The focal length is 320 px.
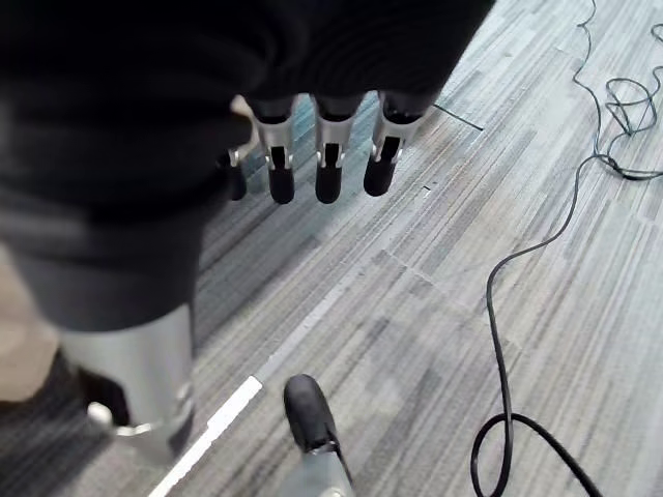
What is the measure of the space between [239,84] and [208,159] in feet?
0.054

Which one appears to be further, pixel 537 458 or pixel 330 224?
pixel 330 224

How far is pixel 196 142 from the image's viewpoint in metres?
0.066

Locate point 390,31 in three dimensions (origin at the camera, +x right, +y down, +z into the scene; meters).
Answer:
(0.013, -0.047, 0.065)

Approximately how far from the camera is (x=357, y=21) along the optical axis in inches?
2.42

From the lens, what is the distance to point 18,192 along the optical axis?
0.065 metres

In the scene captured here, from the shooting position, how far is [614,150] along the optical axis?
2.640 feet

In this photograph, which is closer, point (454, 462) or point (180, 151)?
point (180, 151)

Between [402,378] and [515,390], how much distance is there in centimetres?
18.9

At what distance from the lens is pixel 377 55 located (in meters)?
0.069

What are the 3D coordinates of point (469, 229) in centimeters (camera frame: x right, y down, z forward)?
(31.3, -8.1, 69.8)

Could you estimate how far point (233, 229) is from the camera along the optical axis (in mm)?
682

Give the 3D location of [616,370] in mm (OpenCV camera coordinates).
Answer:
(513, 181, 567)

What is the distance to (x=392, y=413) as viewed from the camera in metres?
0.537

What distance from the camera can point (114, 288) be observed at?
7.2 cm

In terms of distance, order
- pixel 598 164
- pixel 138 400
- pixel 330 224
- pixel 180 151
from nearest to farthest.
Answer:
pixel 180 151 < pixel 138 400 < pixel 330 224 < pixel 598 164

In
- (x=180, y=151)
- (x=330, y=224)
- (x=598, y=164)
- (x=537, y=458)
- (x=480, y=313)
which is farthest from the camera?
(x=598, y=164)

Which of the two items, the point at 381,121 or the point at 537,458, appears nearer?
the point at 381,121

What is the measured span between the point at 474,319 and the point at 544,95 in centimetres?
69.5

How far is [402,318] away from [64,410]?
59.2 centimetres

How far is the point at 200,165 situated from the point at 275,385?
0.539 meters

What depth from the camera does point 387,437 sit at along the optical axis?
1.713 feet

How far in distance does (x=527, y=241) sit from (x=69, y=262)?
78.6 cm
